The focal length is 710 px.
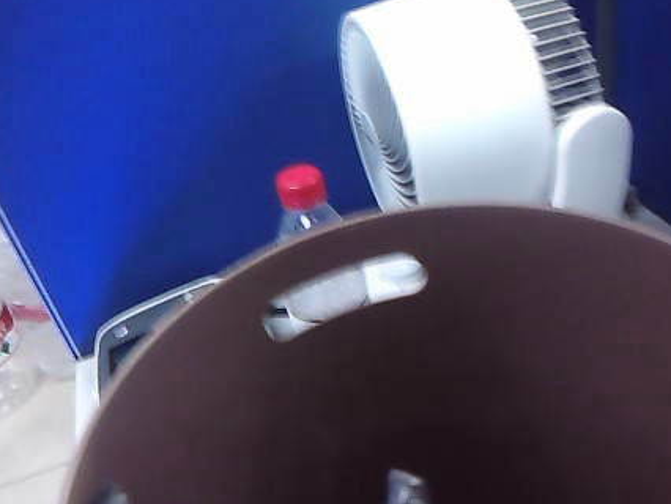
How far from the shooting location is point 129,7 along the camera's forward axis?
0.560 metres

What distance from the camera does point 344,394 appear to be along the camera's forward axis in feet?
1.023

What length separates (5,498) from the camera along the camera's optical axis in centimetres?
162.7

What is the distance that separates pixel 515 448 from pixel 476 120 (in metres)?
0.229

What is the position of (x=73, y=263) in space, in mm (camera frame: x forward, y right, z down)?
(660, -242, 11)

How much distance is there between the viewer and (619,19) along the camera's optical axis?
2.192ft

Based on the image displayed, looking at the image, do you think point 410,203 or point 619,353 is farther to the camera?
point 410,203

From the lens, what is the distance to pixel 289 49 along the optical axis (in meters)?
0.620

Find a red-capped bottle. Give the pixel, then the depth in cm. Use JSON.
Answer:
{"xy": [303, 197], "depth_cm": 48.9}

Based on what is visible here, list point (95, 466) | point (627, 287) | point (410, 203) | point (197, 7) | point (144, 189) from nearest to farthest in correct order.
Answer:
point (95, 466)
point (627, 287)
point (410, 203)
point (197, 7)
point (144, 189)

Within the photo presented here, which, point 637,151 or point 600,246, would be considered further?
point 637,151

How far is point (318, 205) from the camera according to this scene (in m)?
0.500

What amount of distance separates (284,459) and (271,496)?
15mm

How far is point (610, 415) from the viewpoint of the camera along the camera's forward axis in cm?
27.9

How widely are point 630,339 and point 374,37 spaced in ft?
1.006

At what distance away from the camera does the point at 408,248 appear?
11.07 inches

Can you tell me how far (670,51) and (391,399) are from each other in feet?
1.508

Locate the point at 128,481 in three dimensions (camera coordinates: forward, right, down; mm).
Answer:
(225, -64, 71)

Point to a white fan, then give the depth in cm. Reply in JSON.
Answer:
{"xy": [473, 93], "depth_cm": 46.9}
